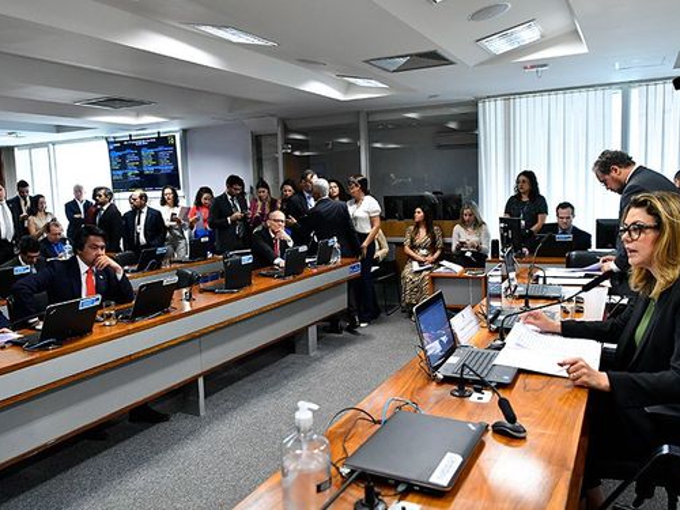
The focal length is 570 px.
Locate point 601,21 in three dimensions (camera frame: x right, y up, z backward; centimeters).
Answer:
(175, 157, -391)

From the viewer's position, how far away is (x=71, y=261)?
3360mm

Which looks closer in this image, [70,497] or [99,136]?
[70,497]

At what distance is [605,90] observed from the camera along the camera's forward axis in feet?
21.8

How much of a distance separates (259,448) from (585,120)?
5618 millimetres

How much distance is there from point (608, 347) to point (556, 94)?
5283 mm

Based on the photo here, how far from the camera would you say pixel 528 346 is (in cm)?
226

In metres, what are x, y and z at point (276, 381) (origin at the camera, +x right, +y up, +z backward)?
(-0.47, -0.93, -4.17)

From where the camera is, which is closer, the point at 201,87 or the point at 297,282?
the point at 297,282

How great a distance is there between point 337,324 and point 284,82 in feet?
8.32

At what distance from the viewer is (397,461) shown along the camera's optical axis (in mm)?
1308

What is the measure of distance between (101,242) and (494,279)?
97.8 inches

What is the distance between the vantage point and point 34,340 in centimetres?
259

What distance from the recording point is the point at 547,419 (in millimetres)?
1655

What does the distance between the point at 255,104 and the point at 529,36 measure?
12.5 ft

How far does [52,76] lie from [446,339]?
196 inches

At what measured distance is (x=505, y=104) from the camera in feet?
23.6

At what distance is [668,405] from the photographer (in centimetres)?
171

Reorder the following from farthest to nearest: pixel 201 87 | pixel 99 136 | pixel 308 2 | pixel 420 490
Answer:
pixel 99 136 → pixel 201 87 → pixel 308 2 → pixel 420 490

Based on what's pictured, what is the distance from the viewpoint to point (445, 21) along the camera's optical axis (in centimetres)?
387

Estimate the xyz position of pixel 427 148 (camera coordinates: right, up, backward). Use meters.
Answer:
(1.20, 1.46, -7.90)

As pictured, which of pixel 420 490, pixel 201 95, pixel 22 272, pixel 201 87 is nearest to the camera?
pixel 420 490

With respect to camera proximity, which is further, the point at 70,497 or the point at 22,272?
the point at 22,272
